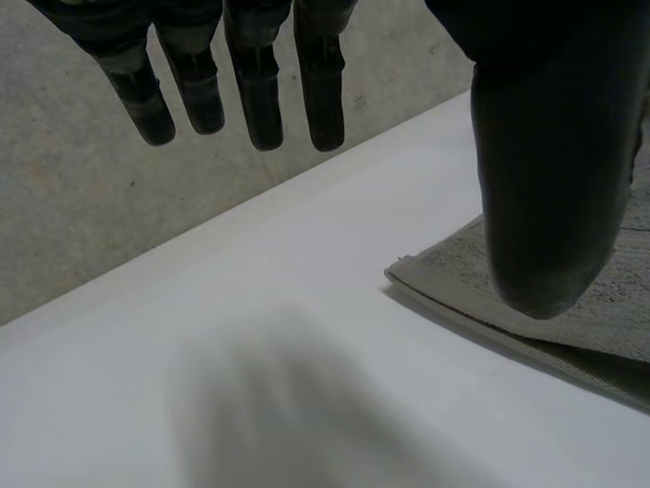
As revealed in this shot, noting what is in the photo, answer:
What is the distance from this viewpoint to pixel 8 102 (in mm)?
497

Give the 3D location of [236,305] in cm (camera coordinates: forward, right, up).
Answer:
(40.2, -9.1, -5.9)

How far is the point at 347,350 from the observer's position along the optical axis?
0.985 ft

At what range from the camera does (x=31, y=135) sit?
1.688 ft

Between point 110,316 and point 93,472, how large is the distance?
22.8 cm

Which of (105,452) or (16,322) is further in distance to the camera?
(16,322)

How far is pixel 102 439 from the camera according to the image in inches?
11.71

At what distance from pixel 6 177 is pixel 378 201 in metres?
0.481

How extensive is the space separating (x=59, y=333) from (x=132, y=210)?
0.665 feet

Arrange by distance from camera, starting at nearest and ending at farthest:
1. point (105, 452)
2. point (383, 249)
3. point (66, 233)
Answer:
point (105, 452), point (383, 249), point (66, 233)

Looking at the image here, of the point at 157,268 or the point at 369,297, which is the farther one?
the point at 157,268

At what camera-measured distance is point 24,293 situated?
54.9cm

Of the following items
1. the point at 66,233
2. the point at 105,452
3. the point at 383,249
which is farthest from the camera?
the point at 66,233

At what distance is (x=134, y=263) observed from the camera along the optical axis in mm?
584

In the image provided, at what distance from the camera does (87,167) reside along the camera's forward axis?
0.553 metres

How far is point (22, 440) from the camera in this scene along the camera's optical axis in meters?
0.321

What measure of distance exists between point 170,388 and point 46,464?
0.096 m

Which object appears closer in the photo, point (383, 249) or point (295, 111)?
point (383, 249)

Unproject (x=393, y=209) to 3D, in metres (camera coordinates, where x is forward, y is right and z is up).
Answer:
(0.474, 0.080, 0.044)

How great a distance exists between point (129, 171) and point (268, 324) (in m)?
0.370

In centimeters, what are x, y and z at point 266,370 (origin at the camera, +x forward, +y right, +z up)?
(30.7, -4.6, -9.5)

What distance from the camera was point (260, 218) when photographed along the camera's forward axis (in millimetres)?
582

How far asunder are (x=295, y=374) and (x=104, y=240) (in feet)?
1.412
